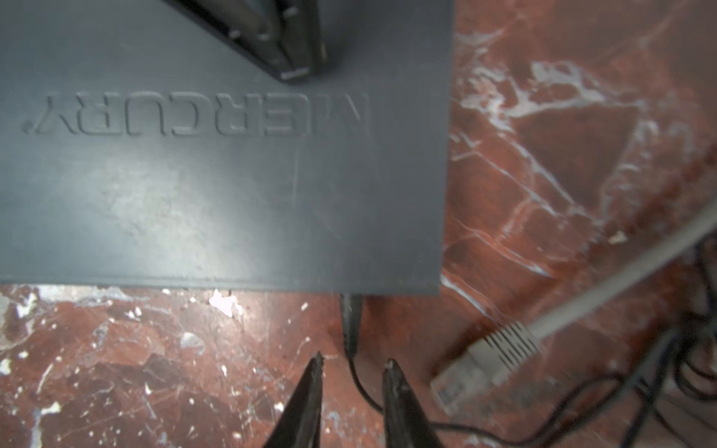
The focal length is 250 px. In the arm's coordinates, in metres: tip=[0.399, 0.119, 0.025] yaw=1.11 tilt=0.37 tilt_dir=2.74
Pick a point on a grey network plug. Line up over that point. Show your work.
Grey network plug: pixel (484, 361)
Spot straight below the gripper: (347, 350)
Offset right in the image: about 0.054 m
Offset up in the image: about 0.000 m
Image right, in the arm's axes = (cos(yaw), sin(yaw)) = (cos(1.11), sin(1.11)) = (0.445, 0.896)
Image up, in the arm's axes = (-sin(yaw), cos(yaw)) = (-0.896, 0.445)
Move = offset right * image right + offset up * image up = 0.054 * (0.445, 0.896) + 0.000 * (-0.896, 0.445) = (0.024, 0.048) m
Target = tip + move = (0.399, 0.119) + (0.024, 0.048) = (0.423, 0.167) m
Distance to move = sqrt(0.024^2 + 0.048^2) = 0.054 m
Already lined up (within 0.02 m)? 0.054 >= 0.02, so no
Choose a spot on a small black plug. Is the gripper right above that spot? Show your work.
Small black plug: pixel (351, 326)
Spot straight below the gripper: (347, 350)
Offset right in the image: about 0.002 m
Offset up in the image: about 0.012 m
Image right, in the arm's axes = (cos(yaw), sin(yaw)) = (cos(1.11), sin(1.11)) = (0.445, 0.896)
Image up, in the arm's axes = (-sin(yaw), cos(yaw)) = (-0.896, 0.445)
Move = offset right * image right + offset up * image up = 0.002 * (0.445, 0.896) + 0.012 * (-0.896, 0.445) = (-0.010, 0.007) m
Target = tip + move = (0.399, 0.119) + (-0.010, 0.007) = (0.389, 0.126) m
Distance to move = sqrt((-0.010)^2 + 0.007^2) = 0.012 m
Lined up (within 0.02 m)? 0.012 < 0.02, so yes
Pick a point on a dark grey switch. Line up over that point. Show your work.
Dark grey switch: pixel (217, 186)
Spot straight below the gripper: (347, 350)
Offset right in the image: about -0.043 m
Offset up in the image: about 0.064 m
Image right, in the arm's axes = (cos(yaw), sin(yaw)) = (cos(1.11), sin(1.11)) = (0.445, 0.896)
Image up, in the arm's axes = (-sin(yaw), cos(yaw)) = (-0.896, 0.445)
Move = offset right * image right + offset up * image up = -0.043 * (0.445, 0.896) + 0.064 * (-0.896, 0.445) = (-0.076, -0.010) m
Target = tip + move = (0.399, 0.119) + (-0.076, -0.010) = (0.323, 0.109) m
Distance to move = sqrt((-0.076)^2 + (-0.010)^2) = 0.077 m
Already lined up (within 0.02 m)? 0.077 >= 0.02, so no
